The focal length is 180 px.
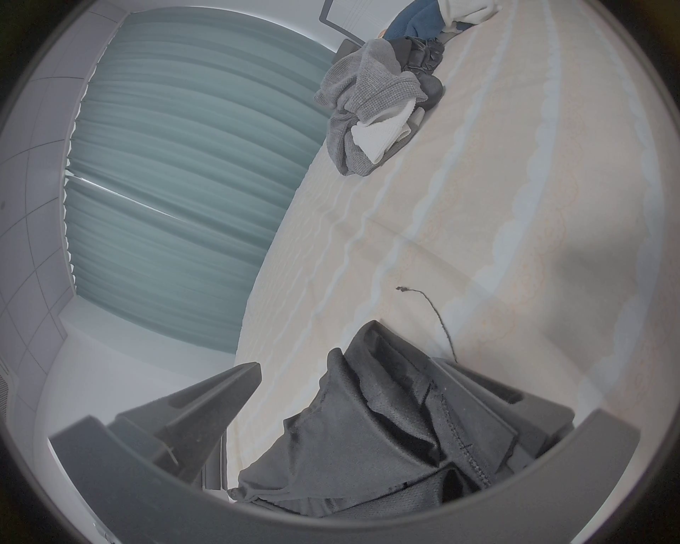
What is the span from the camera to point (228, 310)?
1.779 m

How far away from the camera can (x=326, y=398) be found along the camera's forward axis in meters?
0.143

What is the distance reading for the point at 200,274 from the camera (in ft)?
4.872

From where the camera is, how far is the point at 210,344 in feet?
6.469

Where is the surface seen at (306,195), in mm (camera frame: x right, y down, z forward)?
(-125, -292, 657)

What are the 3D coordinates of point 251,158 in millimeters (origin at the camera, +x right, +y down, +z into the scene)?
(-648, -841, 1141)

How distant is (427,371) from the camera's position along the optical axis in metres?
0.087

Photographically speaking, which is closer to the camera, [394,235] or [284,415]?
[394,235]

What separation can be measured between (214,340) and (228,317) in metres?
0.510

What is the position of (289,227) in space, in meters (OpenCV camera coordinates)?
(-0.211, -0.190, 0.741)

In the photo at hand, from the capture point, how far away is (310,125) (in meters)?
1.123

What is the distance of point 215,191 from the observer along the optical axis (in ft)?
3.876

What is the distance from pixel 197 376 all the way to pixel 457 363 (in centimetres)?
263.2

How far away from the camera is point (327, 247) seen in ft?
0.959

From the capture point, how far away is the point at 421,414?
0.251 feet

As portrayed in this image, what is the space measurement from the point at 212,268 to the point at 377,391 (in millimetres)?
1847

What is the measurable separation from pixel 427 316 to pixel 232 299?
2005 mm

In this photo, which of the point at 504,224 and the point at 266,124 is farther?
the point at 266,124

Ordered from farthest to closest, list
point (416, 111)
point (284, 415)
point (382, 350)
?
point (284, 415) → point (416, 111) → point (382, 350)

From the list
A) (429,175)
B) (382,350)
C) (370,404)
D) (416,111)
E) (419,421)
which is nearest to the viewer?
(419,421)

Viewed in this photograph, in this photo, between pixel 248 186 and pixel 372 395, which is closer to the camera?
pixel 372 395

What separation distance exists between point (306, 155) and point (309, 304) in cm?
136.3

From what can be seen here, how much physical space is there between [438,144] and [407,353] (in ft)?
0.624
